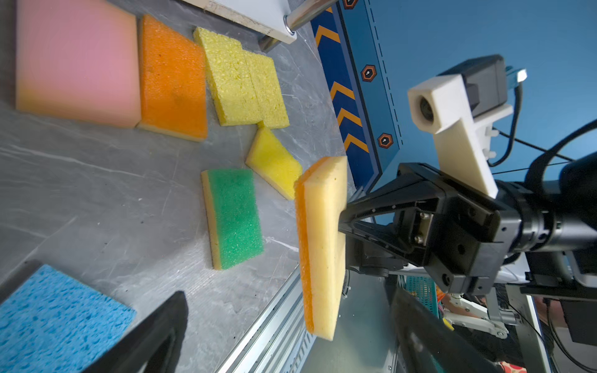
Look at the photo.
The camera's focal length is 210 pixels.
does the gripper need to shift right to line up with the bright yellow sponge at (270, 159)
no
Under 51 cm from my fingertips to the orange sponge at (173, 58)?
yes
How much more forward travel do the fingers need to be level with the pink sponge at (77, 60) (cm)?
12.8 cm
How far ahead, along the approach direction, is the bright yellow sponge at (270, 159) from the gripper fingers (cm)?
26.4 cm
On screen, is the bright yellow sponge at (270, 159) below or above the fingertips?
above
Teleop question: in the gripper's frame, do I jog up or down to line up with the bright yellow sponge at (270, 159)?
down
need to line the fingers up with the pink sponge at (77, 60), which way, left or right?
left
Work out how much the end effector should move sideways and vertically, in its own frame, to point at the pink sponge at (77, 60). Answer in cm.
16.5 cm to the left, 9.5 cm up
